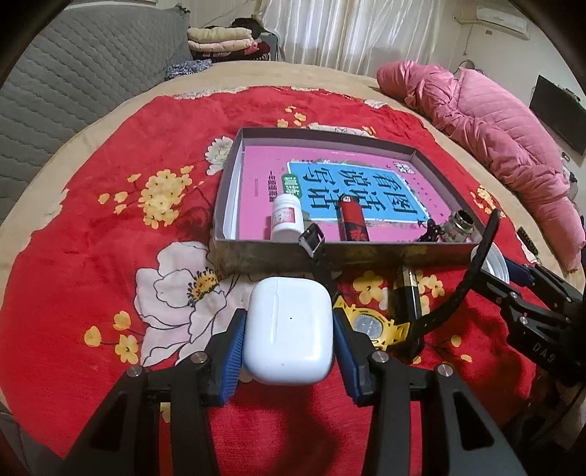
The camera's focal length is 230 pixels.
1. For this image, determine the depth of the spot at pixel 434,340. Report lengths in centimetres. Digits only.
15.6
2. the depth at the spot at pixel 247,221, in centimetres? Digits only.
20.3
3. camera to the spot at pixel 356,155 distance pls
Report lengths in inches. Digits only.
12.6
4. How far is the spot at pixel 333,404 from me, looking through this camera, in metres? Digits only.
0.120
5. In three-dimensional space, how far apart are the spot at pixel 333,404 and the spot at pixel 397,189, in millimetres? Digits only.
267
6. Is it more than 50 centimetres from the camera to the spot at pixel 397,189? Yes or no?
no
